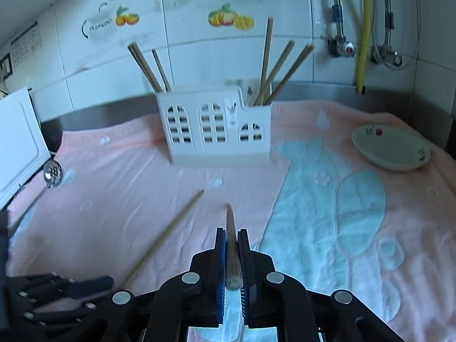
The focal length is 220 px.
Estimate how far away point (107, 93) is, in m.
0.494
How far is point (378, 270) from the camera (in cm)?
19.4
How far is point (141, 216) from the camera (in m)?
0.306
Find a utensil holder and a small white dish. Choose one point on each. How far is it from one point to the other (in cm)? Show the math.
Utensil holder: at (218, 125), depth: about 35.8 cm
Small white dish: at (390, 147), depth: about 38.6 cm
Offset in the image plane: about 37.2 cm
Depth offset = 38.6 - 35.8 = 2.8 cm
Distance = sqrt(offset in the image plane^2 + depth offset^2) = sqrt(37.2^2 + 2.8^2) = 37.3 cm
